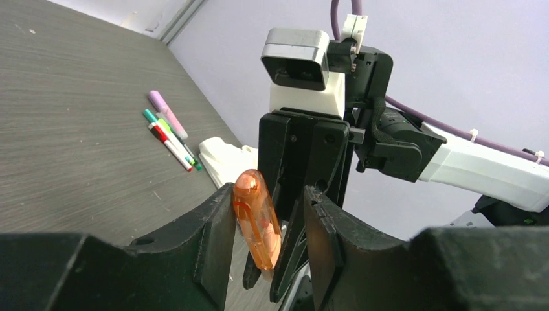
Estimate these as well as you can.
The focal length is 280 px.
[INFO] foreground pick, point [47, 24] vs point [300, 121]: Point [300, 121]
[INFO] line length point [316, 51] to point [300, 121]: 51 mm
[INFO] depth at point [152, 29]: 777 mm
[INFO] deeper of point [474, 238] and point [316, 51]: Point [316, 51]
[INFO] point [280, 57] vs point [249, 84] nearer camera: Point [280, 57]
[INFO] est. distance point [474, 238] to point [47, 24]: 649 mm
